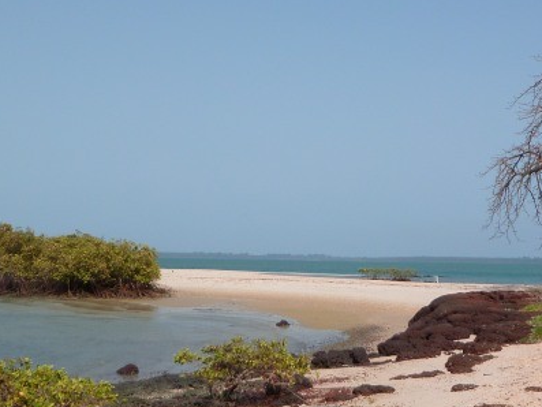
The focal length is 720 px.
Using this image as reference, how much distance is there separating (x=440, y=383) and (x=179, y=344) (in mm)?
11154

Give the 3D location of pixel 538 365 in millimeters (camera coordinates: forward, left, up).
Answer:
(12099, -4529, -2738)

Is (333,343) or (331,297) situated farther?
(331,297)

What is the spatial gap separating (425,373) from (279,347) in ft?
9.21

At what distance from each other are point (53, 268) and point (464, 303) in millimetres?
25051

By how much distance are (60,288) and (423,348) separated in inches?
1157

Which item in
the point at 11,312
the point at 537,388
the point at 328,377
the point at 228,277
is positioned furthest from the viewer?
the point at 228,277

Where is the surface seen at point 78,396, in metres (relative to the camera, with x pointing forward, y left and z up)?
(9.78, 2.55, -2.57)

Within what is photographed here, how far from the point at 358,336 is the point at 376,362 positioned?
8500 mm

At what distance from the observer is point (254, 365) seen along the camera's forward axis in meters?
11.7

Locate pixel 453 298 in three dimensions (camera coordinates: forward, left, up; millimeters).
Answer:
(24954, -6371, -3304)

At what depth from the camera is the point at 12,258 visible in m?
42.2

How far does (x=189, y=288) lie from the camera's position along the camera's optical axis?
158 feet

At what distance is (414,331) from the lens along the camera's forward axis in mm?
18997

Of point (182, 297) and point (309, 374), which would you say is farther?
point (182, 297)

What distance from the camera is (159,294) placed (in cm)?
4314

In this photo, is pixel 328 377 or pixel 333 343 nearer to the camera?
pixel 328 377

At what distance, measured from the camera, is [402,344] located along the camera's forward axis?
16.8 metres

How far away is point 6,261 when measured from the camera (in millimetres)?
42278

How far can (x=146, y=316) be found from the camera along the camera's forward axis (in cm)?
3049

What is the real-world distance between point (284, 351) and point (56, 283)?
31.6 meters

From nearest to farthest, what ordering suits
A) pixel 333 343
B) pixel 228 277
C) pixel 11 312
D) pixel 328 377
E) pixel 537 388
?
1. pixel 537 388
2. pixel 328 377
3. pixel 333 343
4. pixel 11 312
5. pixel 228 277

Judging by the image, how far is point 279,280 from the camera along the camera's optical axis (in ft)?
190
